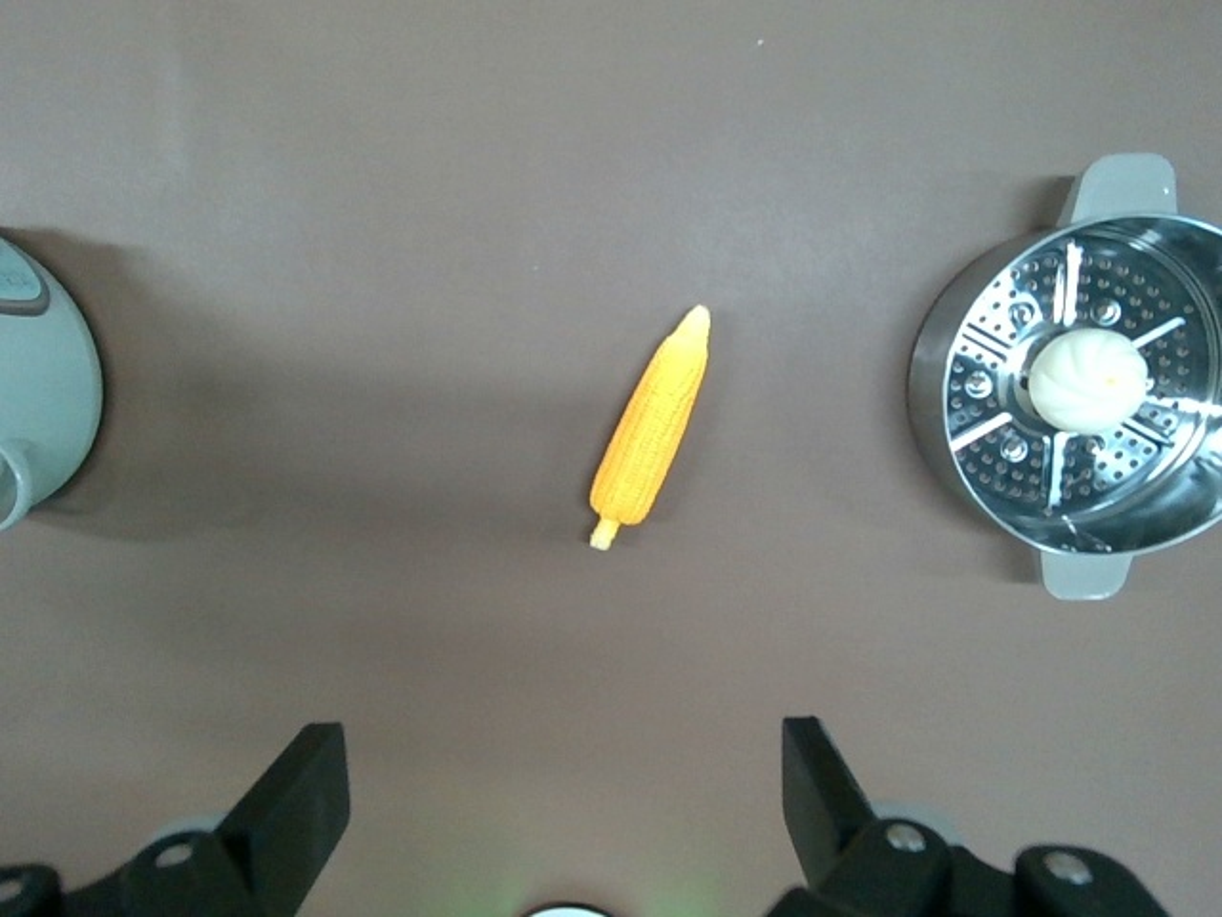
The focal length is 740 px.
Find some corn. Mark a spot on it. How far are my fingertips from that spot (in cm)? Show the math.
Where the fingertips would meet: pixel (566, 730), depth ≈ 16.4 cm
Corn: pixel (652, 428), depth ≈ 56.9 cm
Ahead = object depth - fingertip depth = 56.9 - 16.4 = 40.5 cm
Right of the fingertips ≈ 3.9 cm
Down from the fingertips ≈ -8.5 cm
Straight-line distance = sqrt(ahead^2 + right^2 + down^2) = sqrt(40.5^2 + 3.9^2 + (-8.5)^2) = 41.6 cm
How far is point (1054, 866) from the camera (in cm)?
9.5
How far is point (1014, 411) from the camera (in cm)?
58.0
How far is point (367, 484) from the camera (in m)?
0.633
